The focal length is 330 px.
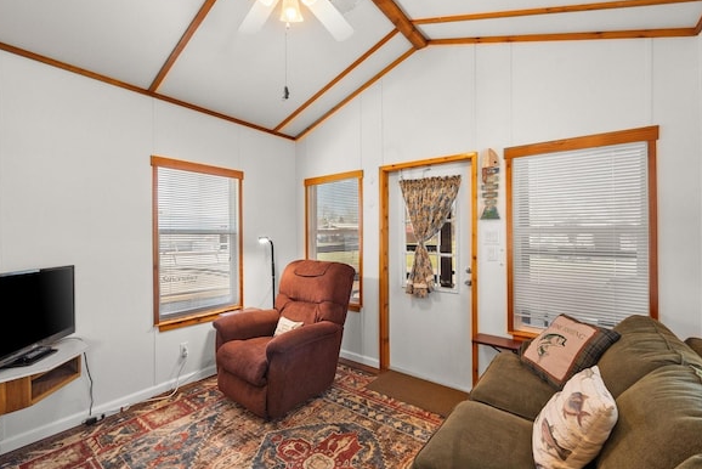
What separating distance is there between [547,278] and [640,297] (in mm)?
574

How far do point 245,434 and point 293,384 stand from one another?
1.48ft

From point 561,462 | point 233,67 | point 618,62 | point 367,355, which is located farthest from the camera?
point 367,355

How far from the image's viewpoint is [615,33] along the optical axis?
2342mm

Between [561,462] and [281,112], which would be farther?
[281,112]

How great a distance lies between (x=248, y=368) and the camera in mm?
2466

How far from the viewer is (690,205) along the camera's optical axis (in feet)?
6.96

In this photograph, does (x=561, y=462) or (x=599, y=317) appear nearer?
(x=561, y=462)

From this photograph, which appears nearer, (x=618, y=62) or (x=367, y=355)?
(x=618, y=62)

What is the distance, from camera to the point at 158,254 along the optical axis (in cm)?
302

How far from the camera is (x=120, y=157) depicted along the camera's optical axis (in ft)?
9.11

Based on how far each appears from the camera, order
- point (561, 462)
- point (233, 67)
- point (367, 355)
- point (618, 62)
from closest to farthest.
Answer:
point (561, 462)
point (618, 62)
point (233, 67)
point (367, 355)

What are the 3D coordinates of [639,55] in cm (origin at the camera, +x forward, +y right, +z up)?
(228, 195, 121)

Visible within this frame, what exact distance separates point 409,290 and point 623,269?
1.67 metres

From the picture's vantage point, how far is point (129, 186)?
9.27 feet

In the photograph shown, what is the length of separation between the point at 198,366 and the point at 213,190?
1772 millimetres

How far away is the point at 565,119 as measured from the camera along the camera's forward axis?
2.54 m

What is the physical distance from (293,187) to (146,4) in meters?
2.33

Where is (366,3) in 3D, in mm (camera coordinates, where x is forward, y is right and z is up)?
(2531, 113, 1720)

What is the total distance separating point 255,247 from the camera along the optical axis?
3820 millimetres

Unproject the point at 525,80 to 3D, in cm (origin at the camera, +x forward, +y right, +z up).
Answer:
(270, 140, 123)

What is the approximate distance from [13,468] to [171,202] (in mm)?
2097

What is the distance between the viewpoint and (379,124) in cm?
353
